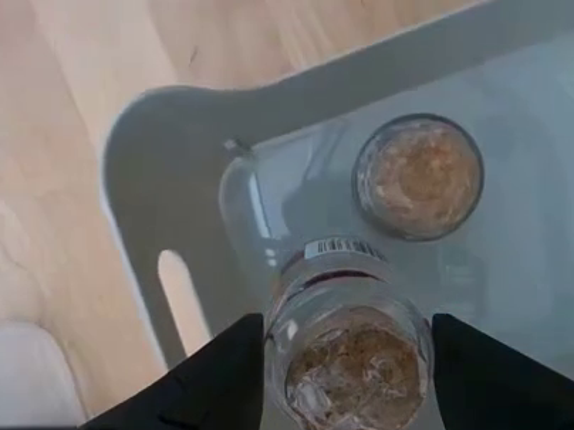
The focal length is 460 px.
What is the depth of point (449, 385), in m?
0.093
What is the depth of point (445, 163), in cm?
13.3
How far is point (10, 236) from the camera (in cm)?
20.9
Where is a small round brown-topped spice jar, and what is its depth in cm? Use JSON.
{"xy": [419, 165], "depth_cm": 13.3}
